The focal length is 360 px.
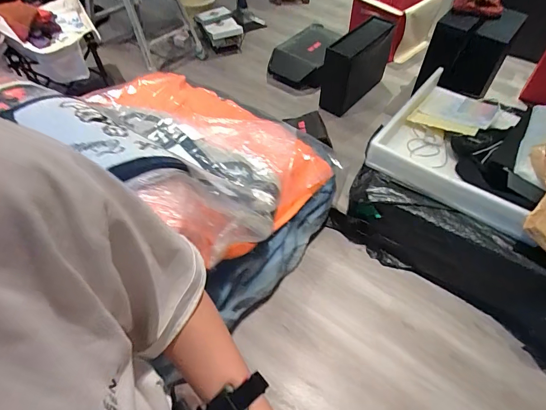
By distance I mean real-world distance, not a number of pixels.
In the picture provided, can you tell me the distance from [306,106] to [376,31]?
0.60 metres

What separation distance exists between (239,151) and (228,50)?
5.655 feet

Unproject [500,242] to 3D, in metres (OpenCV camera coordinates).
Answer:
(0.806, 0.134, 1.275)

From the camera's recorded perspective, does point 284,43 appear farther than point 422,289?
Yes

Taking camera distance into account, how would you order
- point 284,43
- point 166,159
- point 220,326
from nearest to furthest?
point 220,326 < point 166,159 < point 284,43

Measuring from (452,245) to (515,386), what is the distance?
0.54 metres

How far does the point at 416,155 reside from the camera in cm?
156.8

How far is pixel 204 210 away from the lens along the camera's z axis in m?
0.90

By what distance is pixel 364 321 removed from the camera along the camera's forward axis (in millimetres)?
1428

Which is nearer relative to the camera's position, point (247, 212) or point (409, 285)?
point (247, 212)

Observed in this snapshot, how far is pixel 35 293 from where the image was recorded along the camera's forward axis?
184 millimetres

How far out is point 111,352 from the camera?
23.6 cm

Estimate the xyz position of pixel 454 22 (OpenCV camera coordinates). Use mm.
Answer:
(1028, -1033, 2043)

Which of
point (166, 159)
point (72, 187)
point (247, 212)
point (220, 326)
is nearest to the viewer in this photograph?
point (72, 187)

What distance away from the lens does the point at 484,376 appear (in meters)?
1.31

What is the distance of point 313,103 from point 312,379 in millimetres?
1636

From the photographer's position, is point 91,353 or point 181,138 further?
point 181,138

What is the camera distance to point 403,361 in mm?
1344

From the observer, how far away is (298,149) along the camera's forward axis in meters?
1.32

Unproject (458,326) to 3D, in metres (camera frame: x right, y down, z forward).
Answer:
(0.724, 0.475, 1.404)

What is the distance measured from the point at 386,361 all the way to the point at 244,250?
0.72 m

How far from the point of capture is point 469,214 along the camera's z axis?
1.32 metres

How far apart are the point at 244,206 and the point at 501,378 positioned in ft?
3.73
